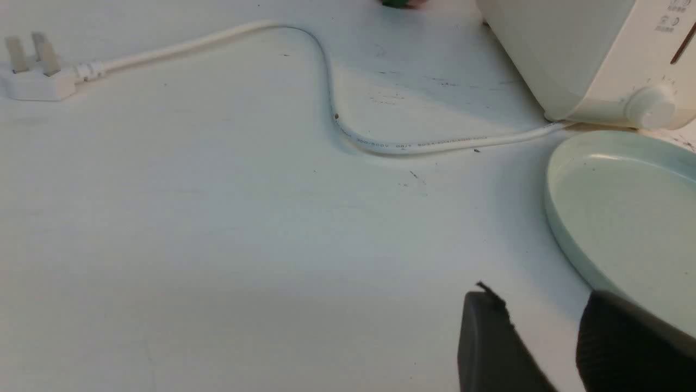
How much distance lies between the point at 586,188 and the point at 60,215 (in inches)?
12.80

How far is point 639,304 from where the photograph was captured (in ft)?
0.88

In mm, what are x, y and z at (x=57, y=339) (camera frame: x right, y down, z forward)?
(-120, 56, 201)

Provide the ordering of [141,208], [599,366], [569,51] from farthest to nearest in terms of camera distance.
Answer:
[569,51] → [141,208] → [599,366]

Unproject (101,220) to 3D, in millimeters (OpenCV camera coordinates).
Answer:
(-125, 9, 247)

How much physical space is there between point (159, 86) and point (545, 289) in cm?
27.6

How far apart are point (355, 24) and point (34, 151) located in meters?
0.29

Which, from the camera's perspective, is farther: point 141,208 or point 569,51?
point 569,51

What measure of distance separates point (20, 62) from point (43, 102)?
26 mm

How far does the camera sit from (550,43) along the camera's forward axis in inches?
14.89

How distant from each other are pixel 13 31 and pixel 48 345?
0.27 metres

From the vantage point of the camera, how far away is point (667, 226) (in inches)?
13.07

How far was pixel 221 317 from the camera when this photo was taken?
22.2 centimetres

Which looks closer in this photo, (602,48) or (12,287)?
(12,287)

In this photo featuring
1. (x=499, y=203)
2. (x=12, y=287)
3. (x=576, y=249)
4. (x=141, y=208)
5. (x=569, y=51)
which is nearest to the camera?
(x=12, y=287)

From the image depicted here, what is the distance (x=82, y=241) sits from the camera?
23.6 centimetres

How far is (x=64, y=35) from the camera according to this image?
14.07 inches

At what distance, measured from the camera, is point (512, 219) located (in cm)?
30.9

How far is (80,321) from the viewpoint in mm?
208

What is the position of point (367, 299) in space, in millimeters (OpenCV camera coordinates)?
(8, 48, 245)

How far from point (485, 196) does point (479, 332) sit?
234mm

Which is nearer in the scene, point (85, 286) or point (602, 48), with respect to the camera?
point (85, 286)

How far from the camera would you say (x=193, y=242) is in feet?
0.81
